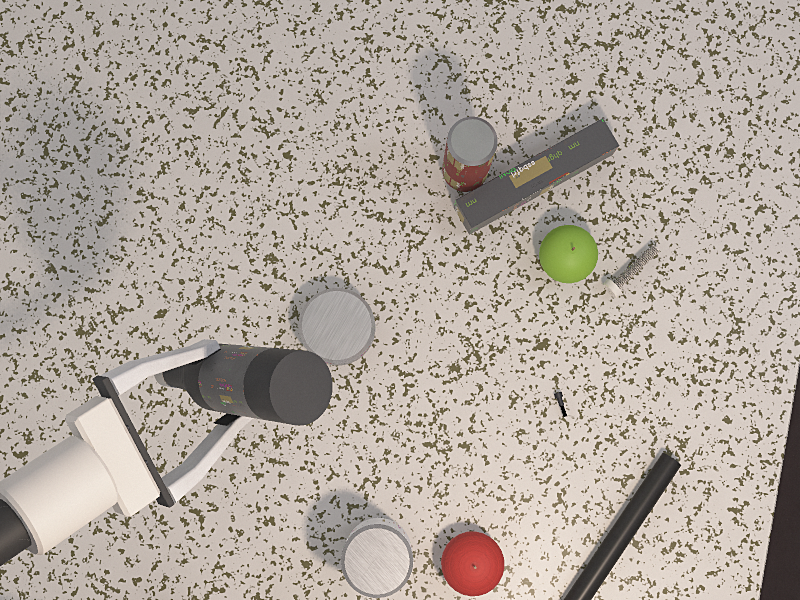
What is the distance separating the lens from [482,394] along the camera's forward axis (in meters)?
1.309

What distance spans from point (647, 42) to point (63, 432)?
2.653 ft

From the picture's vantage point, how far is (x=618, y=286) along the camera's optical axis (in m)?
1.309

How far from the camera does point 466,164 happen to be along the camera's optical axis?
3.962 ft

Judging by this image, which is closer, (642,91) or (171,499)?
(171,499)

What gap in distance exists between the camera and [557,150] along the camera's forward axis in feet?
4.263

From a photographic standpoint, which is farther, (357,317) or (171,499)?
(357,317)

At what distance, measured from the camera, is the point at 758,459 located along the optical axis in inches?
51.23

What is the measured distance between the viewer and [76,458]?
0.904 m

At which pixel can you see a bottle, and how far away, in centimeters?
(257, 383), 91.8 centimeters

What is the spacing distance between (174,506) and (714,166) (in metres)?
0.728

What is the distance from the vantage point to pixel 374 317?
4.327ft

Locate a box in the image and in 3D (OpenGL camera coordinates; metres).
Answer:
(535,176), at (0.152, 0.138, -1.295)

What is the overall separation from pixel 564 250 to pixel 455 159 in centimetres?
16.5

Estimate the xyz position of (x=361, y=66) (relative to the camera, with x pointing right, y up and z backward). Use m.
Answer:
(-0.045, 0.273, -1.355)

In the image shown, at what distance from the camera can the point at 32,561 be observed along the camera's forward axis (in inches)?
50.54

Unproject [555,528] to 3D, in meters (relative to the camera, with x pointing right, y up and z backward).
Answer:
(0.173, -0.255, -1.291)

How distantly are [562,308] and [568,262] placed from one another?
7.3 cm

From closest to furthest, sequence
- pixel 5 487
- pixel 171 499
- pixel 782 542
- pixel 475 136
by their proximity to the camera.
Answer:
pixel 5 487 → pixel 171 499 → pixel 475 136 → pixel 782 542
